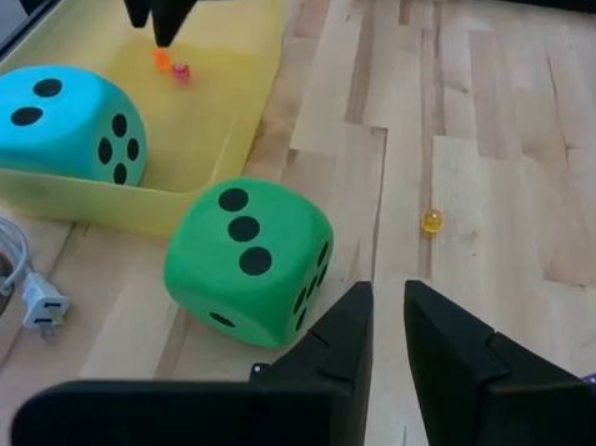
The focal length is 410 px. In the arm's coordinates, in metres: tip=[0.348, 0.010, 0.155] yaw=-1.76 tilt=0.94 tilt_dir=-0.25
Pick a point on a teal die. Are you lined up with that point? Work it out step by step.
Teal die: pixel (51, 121)
Where the gripper would land if lowered straight down: (349, 407)
Offset right in the image ~ -0.192 m
Offset up in the image ~ 0.147 m
Image right, in the arm's axes = (cos(yaw), sin(yaw)) = (cos(-1.76), sin(-1.76)) = (-0.188, -0.982)
Image up, in the arm's axes = (-sin(yaw), cos(yaw)) = (0.982, -0.188)
Move = offset right * image right + offset up * image up = -0.192 * (-0.188, -0.982) + 0.147 * (0.982, -0.188) = (0.180, 0.161) m
Target = tip + move = (0.348, 0.010) + (0.180, 0.161) = (0.528, 0.171) m
Distance to move = sqrt(0.180**2 + 0.161**2) = 0.241 m
Lined up (within 0.02 m)? 0.241 >= 0.02, so no
